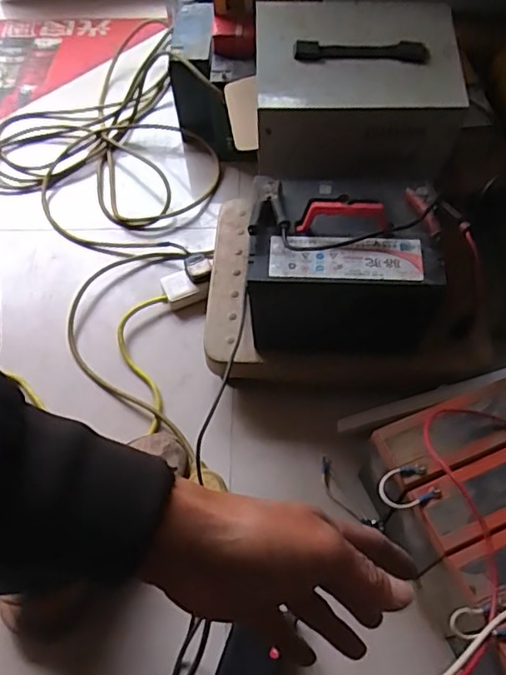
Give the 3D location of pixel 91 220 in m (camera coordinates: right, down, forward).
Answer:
(-0.291, -0.210, 1.049)

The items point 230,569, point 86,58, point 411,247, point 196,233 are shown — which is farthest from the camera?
point 86,58

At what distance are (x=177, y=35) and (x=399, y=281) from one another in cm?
72.2

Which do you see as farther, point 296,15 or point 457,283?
point 296,15

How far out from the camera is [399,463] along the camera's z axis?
626mm

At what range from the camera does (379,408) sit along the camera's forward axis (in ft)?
2.54

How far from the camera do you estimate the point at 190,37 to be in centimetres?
106.8

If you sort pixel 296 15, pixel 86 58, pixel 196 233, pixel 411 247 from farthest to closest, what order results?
pixel 86 58, pixel 196 233, pixel 296 15, pixel 411 247

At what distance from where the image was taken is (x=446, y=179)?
33.22 inches

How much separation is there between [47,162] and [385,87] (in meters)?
0.69

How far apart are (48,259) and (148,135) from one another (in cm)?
32.6

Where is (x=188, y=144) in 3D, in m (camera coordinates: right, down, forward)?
(-0.125, -0.378, 1.143)

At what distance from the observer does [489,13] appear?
0.89 m

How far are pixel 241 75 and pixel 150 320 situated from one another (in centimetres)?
42.7

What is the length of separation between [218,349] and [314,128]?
1.037 feet

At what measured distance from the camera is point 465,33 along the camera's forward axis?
3.017 feet

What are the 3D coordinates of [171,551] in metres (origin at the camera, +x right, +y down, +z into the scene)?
(-0.041, 0.108, 0.277)

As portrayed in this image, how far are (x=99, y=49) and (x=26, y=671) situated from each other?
1228mm

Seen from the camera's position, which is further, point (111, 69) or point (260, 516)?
point (111, 69)

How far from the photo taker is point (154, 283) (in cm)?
95.7

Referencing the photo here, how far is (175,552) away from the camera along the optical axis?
27.7cm

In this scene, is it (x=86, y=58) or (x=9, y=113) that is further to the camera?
(x=86, y=58)

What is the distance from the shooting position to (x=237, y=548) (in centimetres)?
27.1
